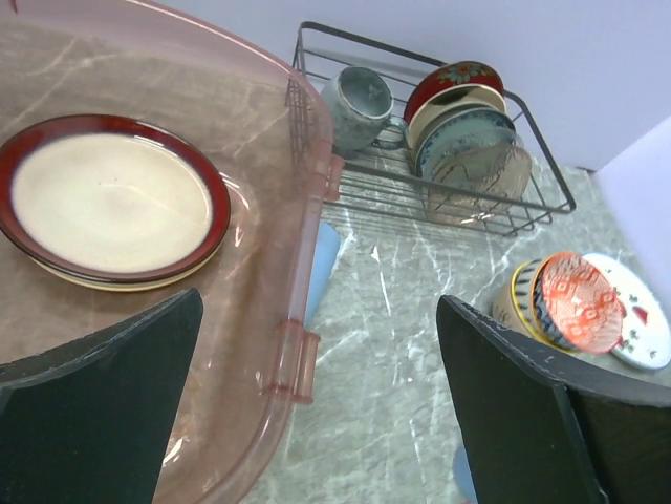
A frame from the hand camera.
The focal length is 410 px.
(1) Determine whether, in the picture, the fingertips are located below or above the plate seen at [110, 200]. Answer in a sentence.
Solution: In the picture, the fingertips are below the plate seen at [110, 200].
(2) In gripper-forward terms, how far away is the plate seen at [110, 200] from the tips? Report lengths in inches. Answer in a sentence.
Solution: Along where the gripper points, the separation between its tips and the plate seen at [110, 200] is 7.9 inches.
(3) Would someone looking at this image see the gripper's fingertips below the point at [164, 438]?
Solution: No.
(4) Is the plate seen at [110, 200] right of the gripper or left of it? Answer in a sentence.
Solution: The side of the gripper that the plate seen at [110, 200] is on is the left.
